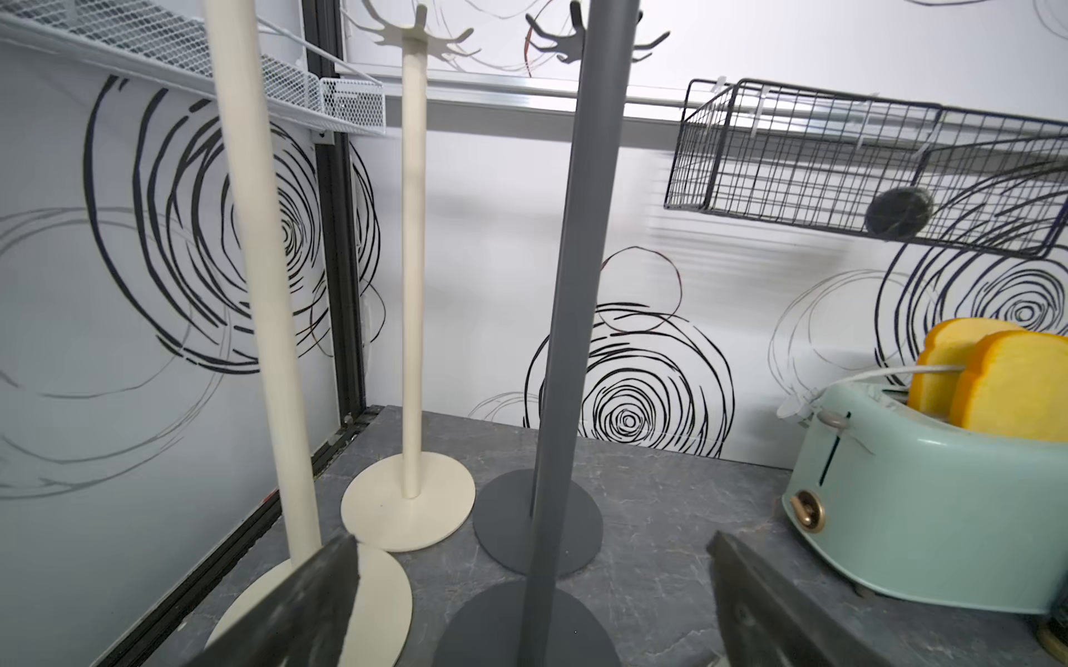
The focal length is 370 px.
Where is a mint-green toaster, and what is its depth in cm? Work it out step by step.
Position in the image: (929, 508)
Edge pixels: (905, 599), (959, 428)
Span in pixels = √((959 - 905)² + (599 - 428)²) = 179 px
True span ≈ 15.2 cm
Depth = focal length × true span / span in pixels = 370 × 15.2 / 179 = 31.4 cm
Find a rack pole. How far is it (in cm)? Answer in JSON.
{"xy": [280, 369], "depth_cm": 21.3}
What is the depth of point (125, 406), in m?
0.29
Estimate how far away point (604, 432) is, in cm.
58.7
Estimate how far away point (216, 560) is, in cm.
36.4
